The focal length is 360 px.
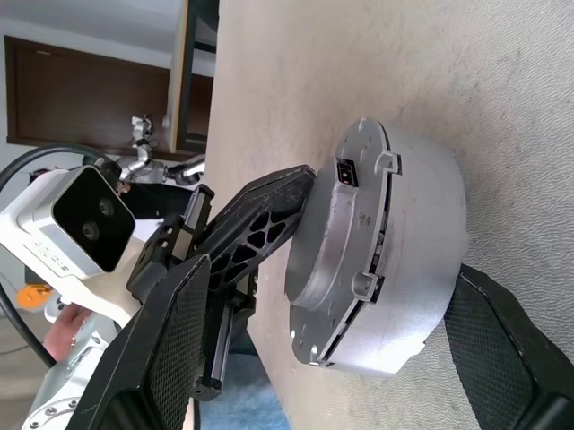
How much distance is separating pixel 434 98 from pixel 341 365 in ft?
0.347

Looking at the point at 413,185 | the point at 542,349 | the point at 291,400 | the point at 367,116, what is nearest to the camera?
the point at 542,349

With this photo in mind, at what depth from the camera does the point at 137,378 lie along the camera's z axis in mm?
58

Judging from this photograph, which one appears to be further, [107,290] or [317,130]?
[317,130]

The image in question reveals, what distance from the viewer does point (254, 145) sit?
1.237 feet

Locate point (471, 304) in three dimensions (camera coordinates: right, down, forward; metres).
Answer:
(0.043, 0.021, 0.081)

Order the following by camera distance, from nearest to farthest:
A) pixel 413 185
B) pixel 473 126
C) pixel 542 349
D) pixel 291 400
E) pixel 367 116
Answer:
pixel 542 349 < pixel 413 185 < pixel 473 126 < pixel 367 116 < pixel 291 400

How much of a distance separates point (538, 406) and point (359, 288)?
0.128ft

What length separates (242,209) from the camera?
0.139 metres

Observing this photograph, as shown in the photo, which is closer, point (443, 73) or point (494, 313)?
point (494, 313)

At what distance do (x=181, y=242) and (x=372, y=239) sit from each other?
3.81 inches

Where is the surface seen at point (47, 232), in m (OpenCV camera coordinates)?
(-0.088, 0.007, 0.130)

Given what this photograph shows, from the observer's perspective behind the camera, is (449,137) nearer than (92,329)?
Yes

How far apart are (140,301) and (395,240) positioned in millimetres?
120

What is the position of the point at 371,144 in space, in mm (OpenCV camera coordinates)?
(25, -19, 99)

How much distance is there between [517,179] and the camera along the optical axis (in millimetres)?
105

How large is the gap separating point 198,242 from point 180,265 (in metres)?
0.071

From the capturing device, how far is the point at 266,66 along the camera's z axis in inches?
14.00

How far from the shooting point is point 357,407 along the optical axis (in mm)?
171

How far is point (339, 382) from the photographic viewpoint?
0.188 metres

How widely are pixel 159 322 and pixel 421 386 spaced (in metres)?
0.112

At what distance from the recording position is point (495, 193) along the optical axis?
0.111 meters

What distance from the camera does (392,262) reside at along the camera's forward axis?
0.277 feet
